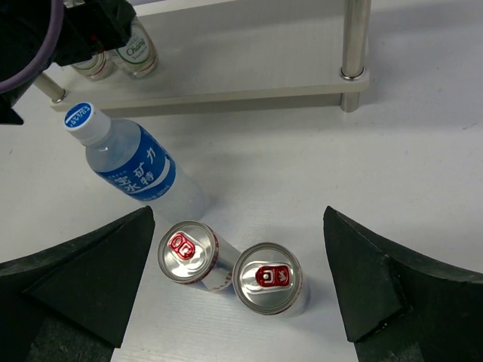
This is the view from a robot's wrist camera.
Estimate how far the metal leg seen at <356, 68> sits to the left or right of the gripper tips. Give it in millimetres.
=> right by 131 millimetres
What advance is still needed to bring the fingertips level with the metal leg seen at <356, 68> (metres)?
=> 0.242 metres
